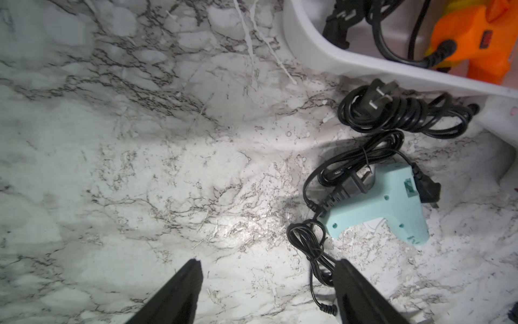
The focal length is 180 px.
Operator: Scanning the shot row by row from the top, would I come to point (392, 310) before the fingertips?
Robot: no
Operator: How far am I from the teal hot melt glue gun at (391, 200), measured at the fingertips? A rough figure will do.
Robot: 16 cm
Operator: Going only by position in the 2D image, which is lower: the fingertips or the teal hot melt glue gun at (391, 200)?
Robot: the fingertips
